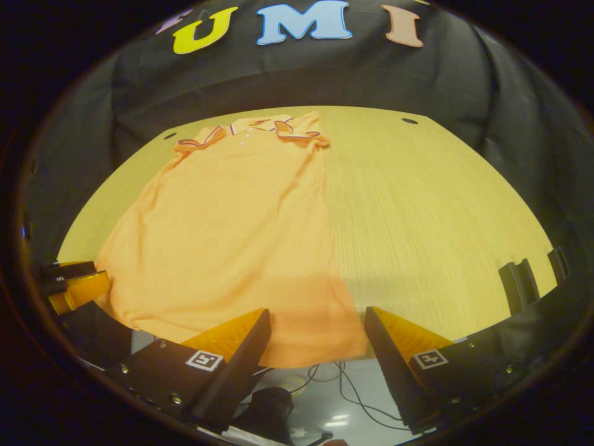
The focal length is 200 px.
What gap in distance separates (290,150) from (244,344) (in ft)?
1.102

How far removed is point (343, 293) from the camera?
0.524ft

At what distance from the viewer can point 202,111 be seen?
0.637m

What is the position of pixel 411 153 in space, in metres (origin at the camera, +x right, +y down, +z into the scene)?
(0.223, -0.161, 0.322)

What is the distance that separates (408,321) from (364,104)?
2.508 ft

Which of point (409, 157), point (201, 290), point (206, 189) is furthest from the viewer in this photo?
point (409, 157)

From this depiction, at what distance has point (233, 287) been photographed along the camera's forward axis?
170 mm

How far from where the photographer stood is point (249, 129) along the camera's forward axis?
0.436m

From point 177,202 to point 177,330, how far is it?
208 millimetres

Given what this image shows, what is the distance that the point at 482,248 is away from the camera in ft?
0.540

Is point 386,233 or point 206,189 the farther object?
point 206,189

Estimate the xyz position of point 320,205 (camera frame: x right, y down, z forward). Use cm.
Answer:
(2.8, -2.3, 23.7)

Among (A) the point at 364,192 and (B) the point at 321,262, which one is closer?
(B) the point at 321,262

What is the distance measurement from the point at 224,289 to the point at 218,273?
2.1cm

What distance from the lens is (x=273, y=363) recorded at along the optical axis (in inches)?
4.74

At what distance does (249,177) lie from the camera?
289 millimetres

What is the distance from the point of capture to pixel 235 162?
32.6cm

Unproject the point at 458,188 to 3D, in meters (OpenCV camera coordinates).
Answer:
(0.267, -0.070, 0.244)

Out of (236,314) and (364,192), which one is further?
(364,192)

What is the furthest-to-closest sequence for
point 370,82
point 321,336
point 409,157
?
point 370,82, point 409,157, point 321,336

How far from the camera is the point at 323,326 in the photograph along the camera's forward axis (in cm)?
14.1

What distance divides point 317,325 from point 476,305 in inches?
6.62

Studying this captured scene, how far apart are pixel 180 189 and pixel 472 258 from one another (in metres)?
0.435
